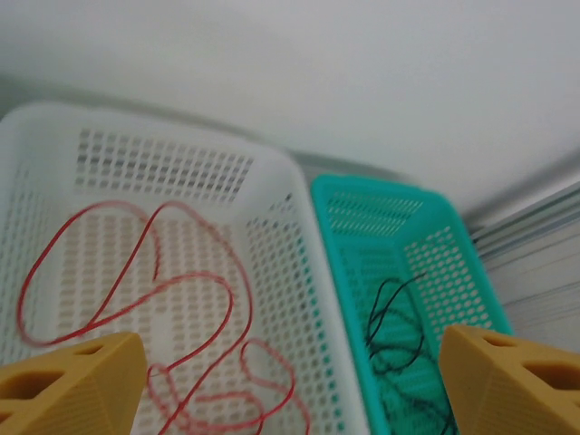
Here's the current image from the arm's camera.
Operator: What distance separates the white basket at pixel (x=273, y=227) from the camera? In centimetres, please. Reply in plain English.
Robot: I'd say 39 centimetres.
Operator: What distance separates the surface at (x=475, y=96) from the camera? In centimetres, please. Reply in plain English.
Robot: I'd say 44 centimetres.
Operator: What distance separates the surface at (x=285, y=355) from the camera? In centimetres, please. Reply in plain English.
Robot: I'd say 34 centimetres.
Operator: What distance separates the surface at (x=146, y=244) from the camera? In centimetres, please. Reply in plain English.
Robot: I'd say 37 centimetres.
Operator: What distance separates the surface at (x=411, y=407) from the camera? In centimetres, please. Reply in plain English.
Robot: I'd say 44 centimetres.
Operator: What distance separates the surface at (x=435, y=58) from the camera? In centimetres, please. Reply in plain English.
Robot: I'd say 38 centimetres.
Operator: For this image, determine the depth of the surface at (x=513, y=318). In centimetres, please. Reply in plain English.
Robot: Its depth is about 68 centimetres.
